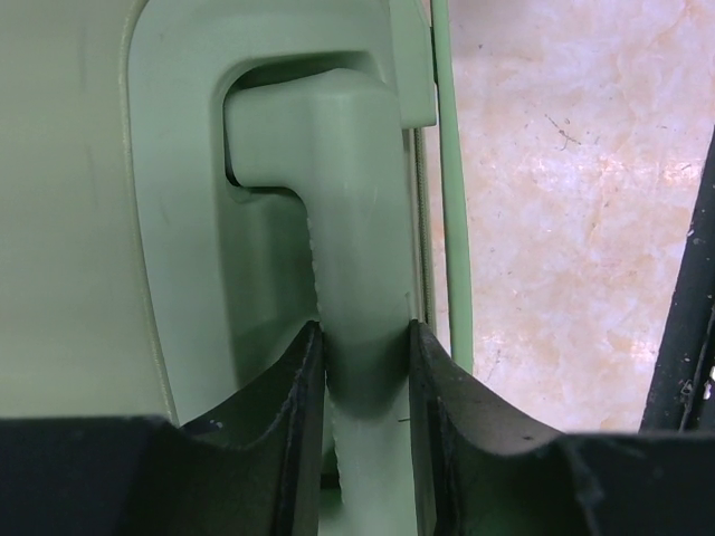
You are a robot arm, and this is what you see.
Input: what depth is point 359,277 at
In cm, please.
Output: ~13.0 centimetres
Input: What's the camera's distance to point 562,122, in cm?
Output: ~32.7 centimetres
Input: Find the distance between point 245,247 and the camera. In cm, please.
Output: ~13.3 centimetres
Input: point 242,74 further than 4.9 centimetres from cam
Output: yes
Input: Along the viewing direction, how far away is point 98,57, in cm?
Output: ~11.7 centimetres
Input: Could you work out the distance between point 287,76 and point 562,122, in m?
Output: ~0.261 metres
